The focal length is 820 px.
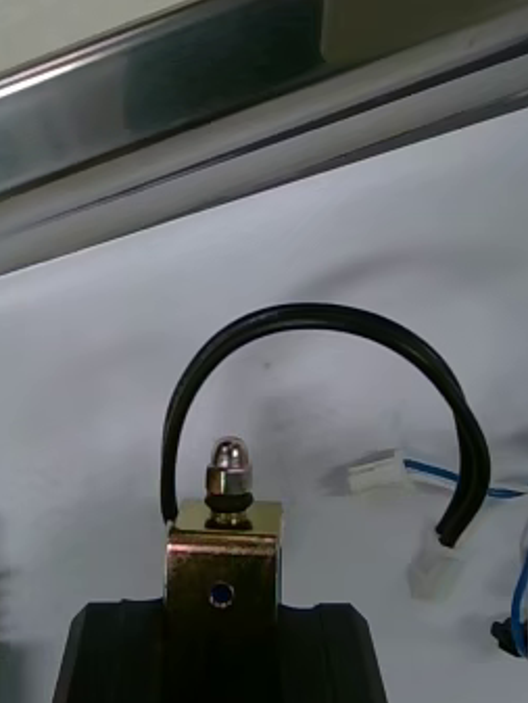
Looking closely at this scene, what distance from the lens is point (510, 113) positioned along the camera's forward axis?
11.4cm

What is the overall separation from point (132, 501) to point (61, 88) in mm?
67

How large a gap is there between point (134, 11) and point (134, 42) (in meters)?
0.027

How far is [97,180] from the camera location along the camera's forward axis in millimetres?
93

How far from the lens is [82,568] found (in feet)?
0.434

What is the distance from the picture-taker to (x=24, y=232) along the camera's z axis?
102mm

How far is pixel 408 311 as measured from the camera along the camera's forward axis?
0.122 m

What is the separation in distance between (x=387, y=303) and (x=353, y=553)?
0.040m

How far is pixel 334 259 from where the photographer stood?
11.9 centimetres

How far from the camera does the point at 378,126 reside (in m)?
0.107

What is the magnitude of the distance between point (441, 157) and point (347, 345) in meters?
0.030

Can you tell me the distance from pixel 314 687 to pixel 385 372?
47 mm

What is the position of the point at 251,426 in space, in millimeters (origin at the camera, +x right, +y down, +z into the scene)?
(-2, 11, 126)

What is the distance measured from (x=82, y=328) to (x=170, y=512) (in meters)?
0.031

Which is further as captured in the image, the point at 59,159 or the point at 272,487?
the point at 272,487

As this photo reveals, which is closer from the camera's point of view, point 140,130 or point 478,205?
point 140,130

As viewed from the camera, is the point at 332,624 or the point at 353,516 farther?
the point at 353,516

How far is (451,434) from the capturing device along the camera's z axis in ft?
0.421

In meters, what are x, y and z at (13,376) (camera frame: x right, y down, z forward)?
(-0.037, 0.004, 0.122)

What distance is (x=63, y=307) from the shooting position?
0.391 feet

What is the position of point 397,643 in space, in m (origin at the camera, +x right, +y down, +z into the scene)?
(0.021, 0.046, 0.139)
